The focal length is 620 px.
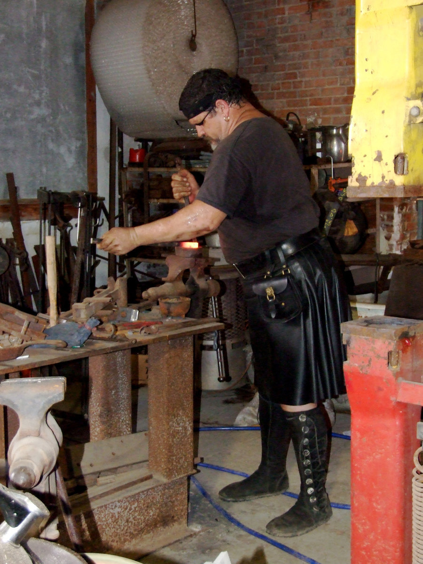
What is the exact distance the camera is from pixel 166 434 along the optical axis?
8.27ft

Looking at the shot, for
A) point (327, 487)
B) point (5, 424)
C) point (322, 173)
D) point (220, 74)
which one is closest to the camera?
point (5, 424)

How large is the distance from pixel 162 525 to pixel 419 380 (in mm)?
1502

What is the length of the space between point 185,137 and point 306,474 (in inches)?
130

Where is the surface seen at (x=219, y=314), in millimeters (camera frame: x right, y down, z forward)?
(59, 232, 4441)

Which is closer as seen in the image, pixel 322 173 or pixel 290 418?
pixel 290 418

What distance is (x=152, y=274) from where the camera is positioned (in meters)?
5.67

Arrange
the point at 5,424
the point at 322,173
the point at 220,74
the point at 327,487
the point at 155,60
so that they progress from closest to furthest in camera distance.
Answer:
the point at 5,424, the point at 220,74, the point at 327,487, the point at 155,60, the point at 322,173

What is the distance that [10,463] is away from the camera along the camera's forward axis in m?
1.15

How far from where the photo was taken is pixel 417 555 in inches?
56.5

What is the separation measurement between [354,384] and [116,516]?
1351 mm

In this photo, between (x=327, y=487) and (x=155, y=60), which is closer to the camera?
(x=327, y=487)

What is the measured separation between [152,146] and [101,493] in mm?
3380

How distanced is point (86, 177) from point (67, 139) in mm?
356

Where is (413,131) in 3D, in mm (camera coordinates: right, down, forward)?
(448, -334, 1369)

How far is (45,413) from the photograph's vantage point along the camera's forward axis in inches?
47.2

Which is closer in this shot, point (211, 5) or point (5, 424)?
point (5, 424)

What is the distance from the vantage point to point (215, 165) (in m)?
2.23

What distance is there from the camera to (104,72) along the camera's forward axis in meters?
4.50

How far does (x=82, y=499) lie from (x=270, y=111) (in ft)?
14.2

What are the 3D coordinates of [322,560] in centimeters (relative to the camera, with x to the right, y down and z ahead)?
(43, 108, 240)

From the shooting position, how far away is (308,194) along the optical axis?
96.7 inches

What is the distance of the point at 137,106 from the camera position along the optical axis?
4.46 metres
